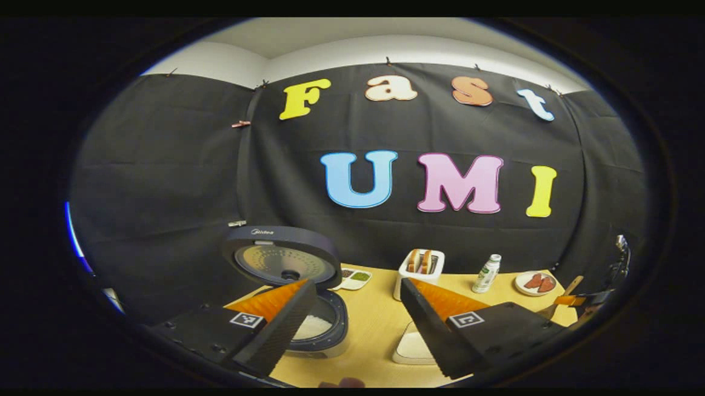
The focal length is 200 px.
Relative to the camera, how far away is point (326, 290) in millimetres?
433

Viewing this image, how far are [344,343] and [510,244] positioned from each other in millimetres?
787

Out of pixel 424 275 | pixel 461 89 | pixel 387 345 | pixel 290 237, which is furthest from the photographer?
pixel 461 89

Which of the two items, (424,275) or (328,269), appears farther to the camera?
(424,275)

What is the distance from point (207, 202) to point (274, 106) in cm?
68.6

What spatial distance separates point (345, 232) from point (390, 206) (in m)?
0.249

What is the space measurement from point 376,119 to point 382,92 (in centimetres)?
15.4

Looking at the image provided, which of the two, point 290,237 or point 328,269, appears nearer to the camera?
point 290,237

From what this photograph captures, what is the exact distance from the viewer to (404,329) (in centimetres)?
39.1

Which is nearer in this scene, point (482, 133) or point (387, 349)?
point (387, 349)

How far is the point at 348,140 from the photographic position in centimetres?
80.2

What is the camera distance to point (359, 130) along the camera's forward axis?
780mm

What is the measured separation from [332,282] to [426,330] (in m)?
0.355

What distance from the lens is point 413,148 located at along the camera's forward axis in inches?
28.48

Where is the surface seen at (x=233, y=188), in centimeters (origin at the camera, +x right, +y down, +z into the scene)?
(-68.6, -7.1, 95.7)

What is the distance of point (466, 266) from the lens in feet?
2.296

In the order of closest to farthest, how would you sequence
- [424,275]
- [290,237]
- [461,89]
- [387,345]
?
[290,237], [387,345], [424,275], [461,89]

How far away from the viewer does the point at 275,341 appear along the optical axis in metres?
0.062

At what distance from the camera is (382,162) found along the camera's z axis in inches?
30.44

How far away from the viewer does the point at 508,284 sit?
495mm

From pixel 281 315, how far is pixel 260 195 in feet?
3.383

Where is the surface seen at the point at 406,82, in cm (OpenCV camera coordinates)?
(22.8, -57.6, 67.9)

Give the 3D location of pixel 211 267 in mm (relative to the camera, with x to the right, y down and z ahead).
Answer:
(-808, 434, 812)
